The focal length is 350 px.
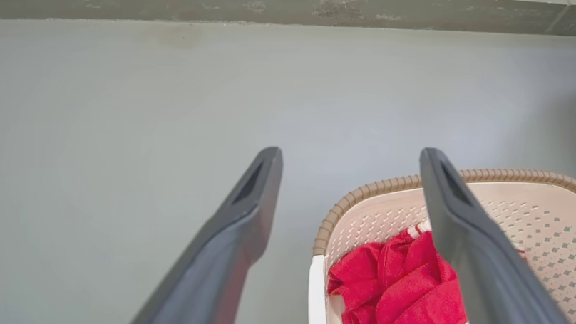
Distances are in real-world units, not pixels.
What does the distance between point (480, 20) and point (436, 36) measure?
8.4 centimetres

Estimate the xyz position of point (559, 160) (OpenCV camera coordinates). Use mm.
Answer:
(383, 0, 444)

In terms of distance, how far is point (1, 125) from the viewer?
44.1 cm

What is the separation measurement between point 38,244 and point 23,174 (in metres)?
0.086

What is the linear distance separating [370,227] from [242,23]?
383 mm

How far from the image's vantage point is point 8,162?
0.419m

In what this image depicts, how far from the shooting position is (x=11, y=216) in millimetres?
390

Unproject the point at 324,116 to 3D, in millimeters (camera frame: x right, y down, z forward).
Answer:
(49, -62, 467)

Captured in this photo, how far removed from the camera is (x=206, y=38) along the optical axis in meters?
0.525

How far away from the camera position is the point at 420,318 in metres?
0.293

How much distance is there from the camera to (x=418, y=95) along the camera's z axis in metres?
0.491

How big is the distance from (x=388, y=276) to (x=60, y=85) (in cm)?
45.9

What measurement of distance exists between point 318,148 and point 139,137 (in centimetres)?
21.5

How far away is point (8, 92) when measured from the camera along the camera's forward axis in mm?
464

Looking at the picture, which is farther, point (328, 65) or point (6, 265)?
point (328, 65)

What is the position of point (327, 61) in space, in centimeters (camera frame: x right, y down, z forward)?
(5.9, -15.2, 51.5)

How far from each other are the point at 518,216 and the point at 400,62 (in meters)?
0.294

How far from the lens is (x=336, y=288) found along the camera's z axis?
344 mm

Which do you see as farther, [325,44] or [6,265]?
[325,44]

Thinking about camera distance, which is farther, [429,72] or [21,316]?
[429,72]

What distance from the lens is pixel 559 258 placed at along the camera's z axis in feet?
1.025
